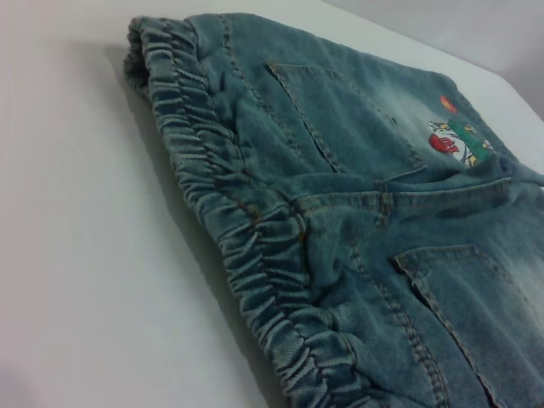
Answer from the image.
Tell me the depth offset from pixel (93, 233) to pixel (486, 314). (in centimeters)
Around 13.8 cm, I think.
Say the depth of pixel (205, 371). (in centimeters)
It's about 21.6 cm away.
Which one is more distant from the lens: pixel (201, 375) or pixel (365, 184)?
Pixel (365, 184) is further away.
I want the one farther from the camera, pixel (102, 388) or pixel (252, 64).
Pixel (252, 64) is farther.
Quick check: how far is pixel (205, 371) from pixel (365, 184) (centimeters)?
About 15.5 cm apart.
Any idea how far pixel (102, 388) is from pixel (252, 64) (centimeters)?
The distance is about 27.7 cm.
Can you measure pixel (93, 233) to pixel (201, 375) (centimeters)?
That's roughly 7.6 cm.
